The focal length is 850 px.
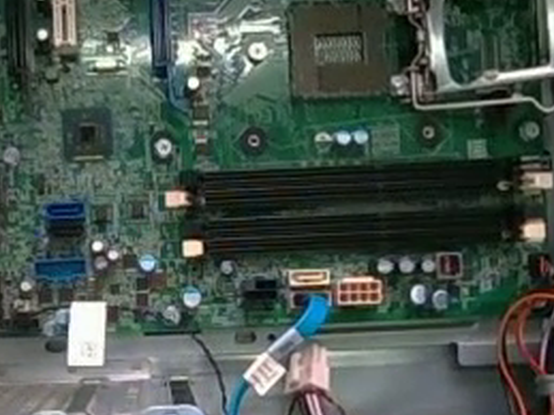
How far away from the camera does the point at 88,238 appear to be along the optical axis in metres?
0.364

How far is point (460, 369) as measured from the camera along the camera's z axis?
394 millimetres

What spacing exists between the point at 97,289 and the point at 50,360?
0.133 ft

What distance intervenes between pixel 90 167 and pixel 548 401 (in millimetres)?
217

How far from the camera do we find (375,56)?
0.386 m

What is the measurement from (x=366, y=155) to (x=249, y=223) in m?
0.060

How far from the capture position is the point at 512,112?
1.290 feet

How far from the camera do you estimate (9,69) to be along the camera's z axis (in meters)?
0.364

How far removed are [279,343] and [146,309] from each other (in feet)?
0.238

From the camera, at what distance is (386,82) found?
15.17 inches

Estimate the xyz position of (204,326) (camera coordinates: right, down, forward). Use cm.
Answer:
(-3.2, 5.2, 37.0)

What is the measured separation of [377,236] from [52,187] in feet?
0.468

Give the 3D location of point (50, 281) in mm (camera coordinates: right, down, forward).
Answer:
(-99, 32, 359)

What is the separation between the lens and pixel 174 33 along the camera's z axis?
14.84 inches

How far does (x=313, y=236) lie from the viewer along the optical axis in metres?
0.373

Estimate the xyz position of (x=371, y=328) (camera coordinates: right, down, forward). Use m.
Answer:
(0.041, 0.055, 0.389)

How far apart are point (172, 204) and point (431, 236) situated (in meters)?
0.113

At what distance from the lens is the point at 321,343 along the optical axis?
38.5 centimetres
